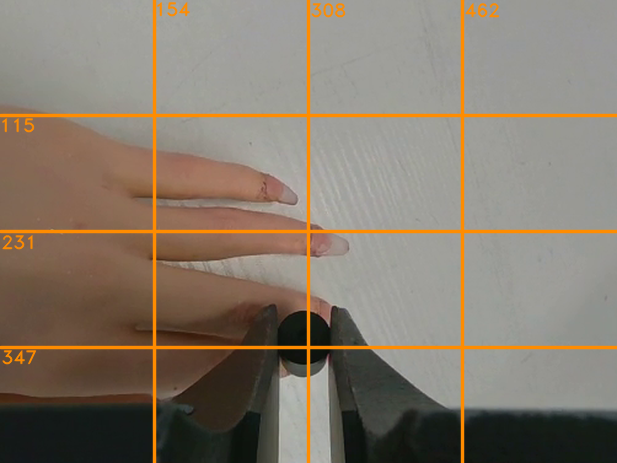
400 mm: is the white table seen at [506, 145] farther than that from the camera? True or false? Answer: False.
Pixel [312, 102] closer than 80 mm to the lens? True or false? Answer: False.
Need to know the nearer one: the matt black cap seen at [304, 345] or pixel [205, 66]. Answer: The matt black cap seen at [304, 345].
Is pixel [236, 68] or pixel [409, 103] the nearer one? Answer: Pixel [236, 68].
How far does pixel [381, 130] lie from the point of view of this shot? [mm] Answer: 208 mm.
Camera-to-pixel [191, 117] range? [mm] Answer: 165 mm.
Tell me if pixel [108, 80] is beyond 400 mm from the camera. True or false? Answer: False.
